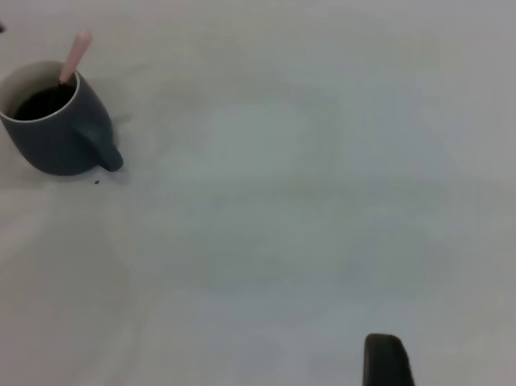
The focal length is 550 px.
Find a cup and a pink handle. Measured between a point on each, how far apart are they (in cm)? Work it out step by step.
Cup: pixel (65, 142), depth ~ 47.8 cm
Pink handle: pixel (69, 67), depth ~ 48.7 cm
Difference across the image ~ 6.7 cm
Depth difference = 48.7 - 47.8 = 0.9 cm
Distance = sqrt(difference across the image**2 + depth difference**2) = sqrt(6.7**2 + 0.9**2) = 6.8 cm
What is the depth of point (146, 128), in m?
0.54
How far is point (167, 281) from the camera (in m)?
0.46
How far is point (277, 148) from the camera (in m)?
0.53
